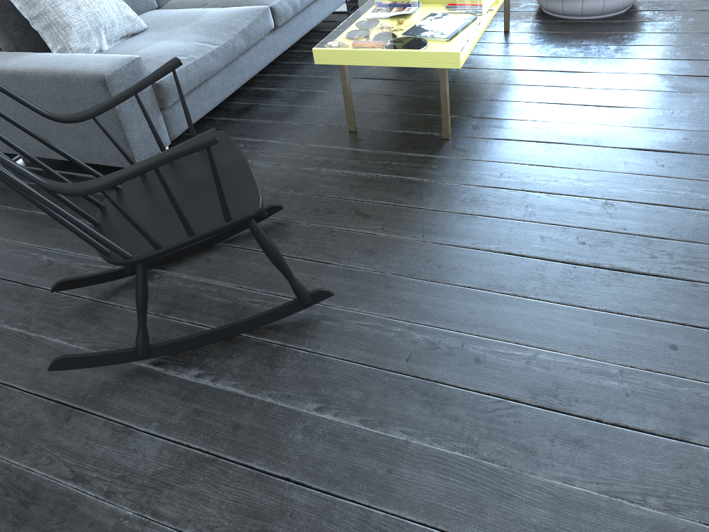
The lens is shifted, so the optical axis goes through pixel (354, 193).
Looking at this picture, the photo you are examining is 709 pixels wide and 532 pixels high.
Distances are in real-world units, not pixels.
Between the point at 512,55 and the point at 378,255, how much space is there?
1.67m

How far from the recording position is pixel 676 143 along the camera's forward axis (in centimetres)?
223

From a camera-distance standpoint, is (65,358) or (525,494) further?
(65,358)

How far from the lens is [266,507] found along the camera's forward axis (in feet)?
4.21

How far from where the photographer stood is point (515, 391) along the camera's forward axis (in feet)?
4.73

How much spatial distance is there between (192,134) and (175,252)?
16.3 inches

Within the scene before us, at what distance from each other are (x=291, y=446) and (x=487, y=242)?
2.85 feet

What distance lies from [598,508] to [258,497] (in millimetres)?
694

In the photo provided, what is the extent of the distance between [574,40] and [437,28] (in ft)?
22.7

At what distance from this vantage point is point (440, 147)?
8.01ft

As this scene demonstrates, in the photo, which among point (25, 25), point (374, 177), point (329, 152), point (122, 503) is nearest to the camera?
point (122, 503)

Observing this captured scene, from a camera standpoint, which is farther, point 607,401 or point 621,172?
point 621,172

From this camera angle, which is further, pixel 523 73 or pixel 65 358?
pixel 523 73

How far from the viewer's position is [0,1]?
2.66 meters

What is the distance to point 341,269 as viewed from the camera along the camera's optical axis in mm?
1899

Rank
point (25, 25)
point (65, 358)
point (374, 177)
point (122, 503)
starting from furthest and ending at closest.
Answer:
1. point (25, 25)
2. point (374, 177)
3. point (65, 358)
4. point (122, 503)

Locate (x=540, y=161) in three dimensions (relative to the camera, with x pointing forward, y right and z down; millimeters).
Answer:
(2258, 688, -117)

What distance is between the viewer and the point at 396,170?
2.34 m

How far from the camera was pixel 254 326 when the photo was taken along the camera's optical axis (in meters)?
1.72

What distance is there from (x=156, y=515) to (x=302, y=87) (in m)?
2.22

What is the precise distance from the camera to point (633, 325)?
1563 millimetres

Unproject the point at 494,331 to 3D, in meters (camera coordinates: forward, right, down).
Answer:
(1.61, 0.37, 0.36)

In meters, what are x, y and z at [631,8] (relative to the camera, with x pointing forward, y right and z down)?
(3.46, 1.57, -1.05)
